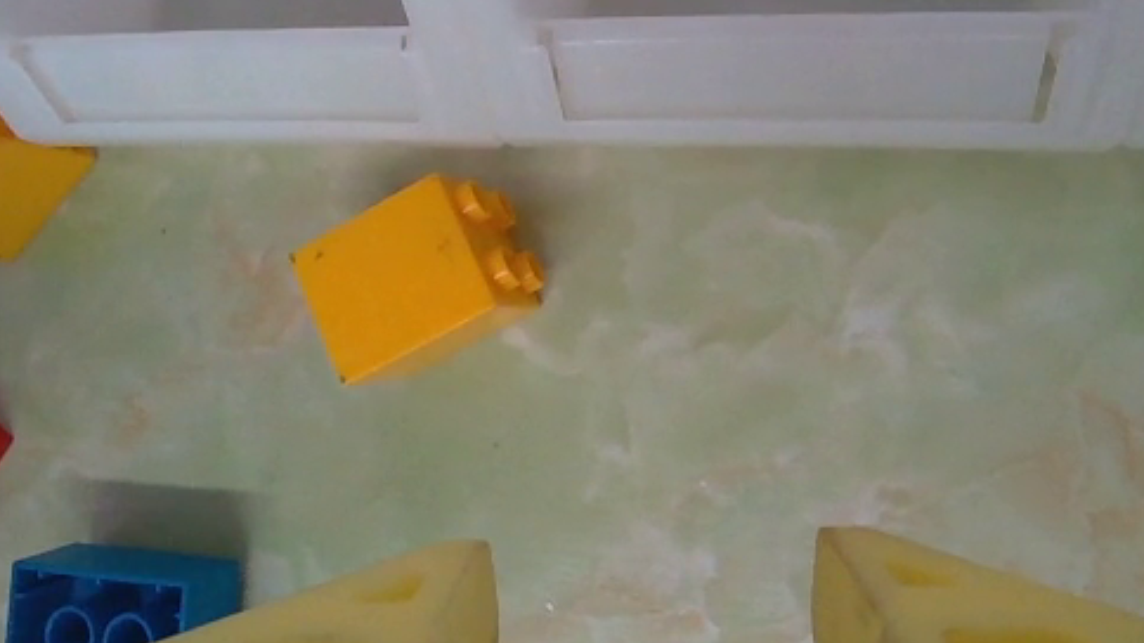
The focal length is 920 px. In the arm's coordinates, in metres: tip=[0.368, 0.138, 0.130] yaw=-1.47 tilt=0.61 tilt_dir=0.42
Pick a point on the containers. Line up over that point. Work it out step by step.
Containers: pixel (795, 74)
Going straight down, the gripper lands at: (765, 450)
Offset right in the picture ≈ 0.013 m
Offset up in the picture ≈ 0.072 m
Picture right, in the arm's axes = (cos(yaw), sin(yaw)) = (cos(-1.47), sin(-1.47)) = (0.101, -0.995)
Picture up, in the arm's axes = (-sin(yaw), cos(yaw)) = (0.995, 0.101)
Move = offset right × picture right + offset up × picture up = 0.013 × (0.101, -0.995) + 0.072 × (0.995, 0.101) = (0.073, -0.006) m
Target = tip + move = (0.368, 0.138) + (0.073, -0.006) = (0.441, 0.132) m
Length of the move = √(0.073² + (-0.006)²) = 0.073 m
Lined up to begin with (within 0.02 m)? 0.073 ≥ 0.02, so no
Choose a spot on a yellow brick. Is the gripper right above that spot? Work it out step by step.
Yellow brick: pixel (417, 275)
Going straight down, the gripper lands at: (765, 450)
Offset right in the picture ≈ -0.067 m
Offset up in the picture ≈ 0.039 m
Picture right, in the arm's axes = (cos(yaw), sin(yaw)) = (cos(-1.47), sin(-1.47)) = (0.101, -0.995)
Picture up, in the arm's axes = (-sin(yaw), cos(yaw)) = (0.995, 0.101)
Move = offset right × picture right + offset up × picture up = -0.067 × (0.101, -0.995) + 0.039 × (0.995, 0.101) = (0.032, 0.071) m
Target = tip + move = (0.368, 0.138) + (0.032, 0.071) = (0.400, 0.209) m
Length of the move = √(0.032² + 0.071²) = 0.078 m
Lined up (within 0.02 m)? 0.078 ≥ 0.02, so no
